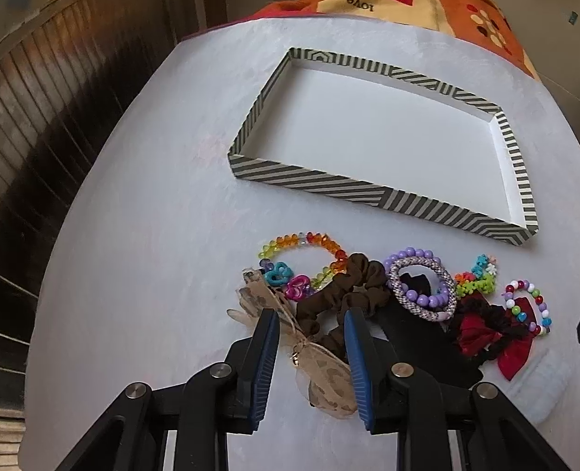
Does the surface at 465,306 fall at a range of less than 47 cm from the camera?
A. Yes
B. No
A
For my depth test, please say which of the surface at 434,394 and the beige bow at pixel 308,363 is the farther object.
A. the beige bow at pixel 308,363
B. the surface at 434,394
A
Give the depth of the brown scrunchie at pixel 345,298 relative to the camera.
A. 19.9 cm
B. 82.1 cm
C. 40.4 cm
A
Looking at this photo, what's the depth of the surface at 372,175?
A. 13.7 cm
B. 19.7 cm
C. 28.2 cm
C
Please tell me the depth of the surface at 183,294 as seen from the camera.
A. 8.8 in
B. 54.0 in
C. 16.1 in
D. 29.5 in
A
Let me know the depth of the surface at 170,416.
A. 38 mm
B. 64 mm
B
